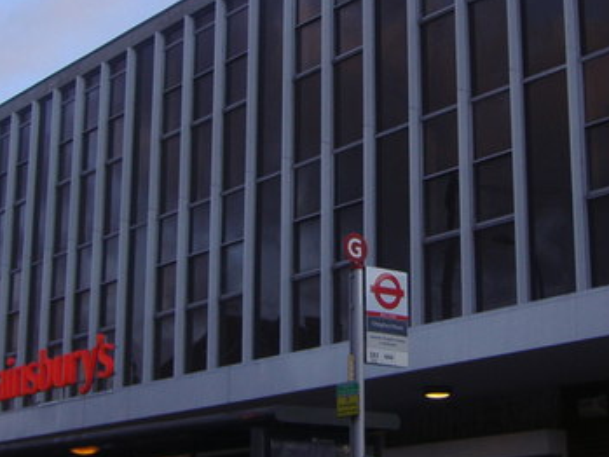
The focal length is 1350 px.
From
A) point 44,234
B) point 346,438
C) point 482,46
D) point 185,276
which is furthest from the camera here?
point 44,234

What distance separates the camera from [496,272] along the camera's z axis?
21.3 meters

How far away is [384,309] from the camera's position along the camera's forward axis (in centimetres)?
1322

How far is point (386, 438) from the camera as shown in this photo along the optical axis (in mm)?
23474

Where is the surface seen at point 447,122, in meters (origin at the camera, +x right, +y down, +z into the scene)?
(2.43, -1.79, 22.73)

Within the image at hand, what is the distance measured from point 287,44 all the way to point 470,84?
5.76 m

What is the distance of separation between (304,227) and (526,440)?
7.10 metres

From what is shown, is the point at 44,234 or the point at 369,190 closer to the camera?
the point at 369,190

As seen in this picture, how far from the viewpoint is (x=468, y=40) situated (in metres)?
22.5

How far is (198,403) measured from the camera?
22.5 metres

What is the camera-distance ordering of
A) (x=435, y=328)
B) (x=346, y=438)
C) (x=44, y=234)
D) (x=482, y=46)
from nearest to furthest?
(x=346, y=438), (x=435, y=328), (x=482, y=46), (x=44, y=234)

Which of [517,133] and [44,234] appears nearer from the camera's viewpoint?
[517,133]

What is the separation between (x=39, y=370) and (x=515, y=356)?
16991 millimetres

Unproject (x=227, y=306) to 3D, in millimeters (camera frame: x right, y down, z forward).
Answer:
(-1557, 1574, 27560)

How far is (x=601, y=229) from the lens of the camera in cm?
1960

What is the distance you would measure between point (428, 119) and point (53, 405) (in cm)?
973

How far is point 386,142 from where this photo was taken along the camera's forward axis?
24012 millimetres

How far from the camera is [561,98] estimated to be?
20634mm

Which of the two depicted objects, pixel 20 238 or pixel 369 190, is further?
pixel 20 238

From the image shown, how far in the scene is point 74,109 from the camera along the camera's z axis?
34.7 metres

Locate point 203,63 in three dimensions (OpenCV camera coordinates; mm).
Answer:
(-2240, -3657, 29833)

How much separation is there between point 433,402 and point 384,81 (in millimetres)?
6160

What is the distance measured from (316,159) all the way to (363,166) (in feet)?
5.24
